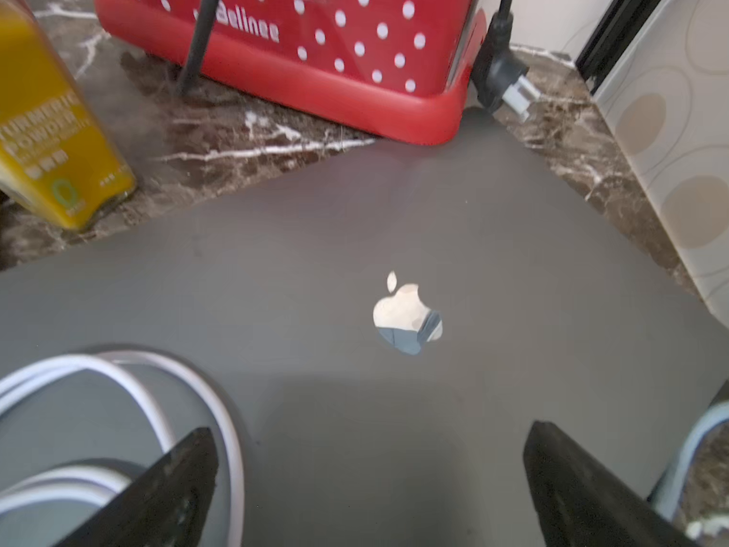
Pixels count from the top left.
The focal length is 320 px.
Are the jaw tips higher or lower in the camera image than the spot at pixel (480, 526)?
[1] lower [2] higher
2
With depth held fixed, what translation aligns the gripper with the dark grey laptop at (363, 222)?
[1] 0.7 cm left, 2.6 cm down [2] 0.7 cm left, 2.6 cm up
2
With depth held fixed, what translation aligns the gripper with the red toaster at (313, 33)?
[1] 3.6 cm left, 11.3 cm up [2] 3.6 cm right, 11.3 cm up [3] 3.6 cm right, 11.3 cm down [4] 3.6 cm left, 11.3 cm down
1
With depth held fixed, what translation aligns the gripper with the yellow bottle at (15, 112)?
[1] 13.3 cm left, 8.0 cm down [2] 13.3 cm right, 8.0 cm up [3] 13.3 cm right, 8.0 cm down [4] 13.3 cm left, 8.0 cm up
4
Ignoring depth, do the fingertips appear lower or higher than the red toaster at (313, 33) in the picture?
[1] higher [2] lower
2
